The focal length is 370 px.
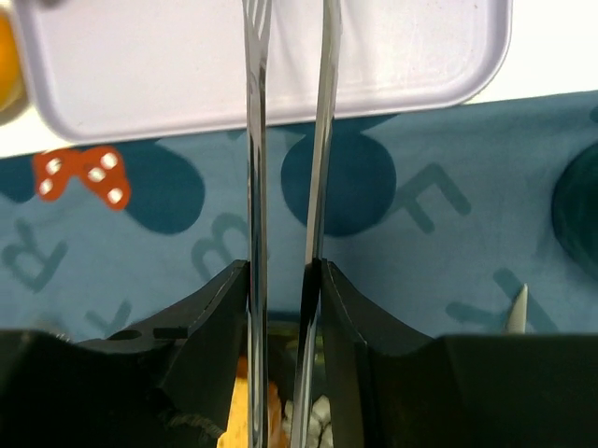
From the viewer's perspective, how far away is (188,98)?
240mm

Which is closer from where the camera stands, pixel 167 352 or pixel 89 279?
pixel 167 352

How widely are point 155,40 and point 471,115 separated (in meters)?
0.202

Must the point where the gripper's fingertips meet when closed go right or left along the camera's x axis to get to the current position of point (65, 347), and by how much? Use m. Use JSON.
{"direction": "left", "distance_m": 0.018}

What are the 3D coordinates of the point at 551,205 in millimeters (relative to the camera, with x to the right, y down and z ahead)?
(143, -13, 205)

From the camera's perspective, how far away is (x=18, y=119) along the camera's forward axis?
0.277m

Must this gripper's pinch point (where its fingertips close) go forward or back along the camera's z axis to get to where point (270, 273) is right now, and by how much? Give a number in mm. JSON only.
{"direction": "forward", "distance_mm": 106}

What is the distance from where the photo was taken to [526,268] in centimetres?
21.6

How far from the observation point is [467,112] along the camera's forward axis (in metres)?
0.202

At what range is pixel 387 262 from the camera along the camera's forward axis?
0.234 metres

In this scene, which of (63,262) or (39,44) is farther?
(63,262)

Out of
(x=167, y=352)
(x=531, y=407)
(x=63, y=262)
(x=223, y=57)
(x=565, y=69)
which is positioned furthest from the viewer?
(x=63, y=262)

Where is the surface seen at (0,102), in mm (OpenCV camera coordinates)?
(-214, -91, 259)

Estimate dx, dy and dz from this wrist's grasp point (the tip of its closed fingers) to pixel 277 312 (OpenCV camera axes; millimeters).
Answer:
(-9, 42, 108)

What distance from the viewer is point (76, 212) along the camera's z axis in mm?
278

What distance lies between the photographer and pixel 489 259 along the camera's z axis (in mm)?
220

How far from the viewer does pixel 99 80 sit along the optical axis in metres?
0.252

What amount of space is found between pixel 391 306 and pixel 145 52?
0.767 ft

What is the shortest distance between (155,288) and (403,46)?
0.779 ft

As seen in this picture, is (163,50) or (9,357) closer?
(9,357)

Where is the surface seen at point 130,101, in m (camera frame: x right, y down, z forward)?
(-0.117, -0.089, 0.250)

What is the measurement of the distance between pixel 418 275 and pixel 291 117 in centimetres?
12.7

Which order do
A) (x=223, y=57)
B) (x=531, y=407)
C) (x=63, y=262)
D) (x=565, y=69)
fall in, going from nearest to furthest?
(x=531, y=407), (x=565, y=69), (x=223, y=57), (x=63, y=262)

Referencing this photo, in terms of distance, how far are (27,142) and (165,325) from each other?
0.924 ft

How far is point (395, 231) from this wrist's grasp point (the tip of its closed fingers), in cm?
10.5

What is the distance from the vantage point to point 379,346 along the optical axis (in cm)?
6.8

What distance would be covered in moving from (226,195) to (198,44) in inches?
3.84
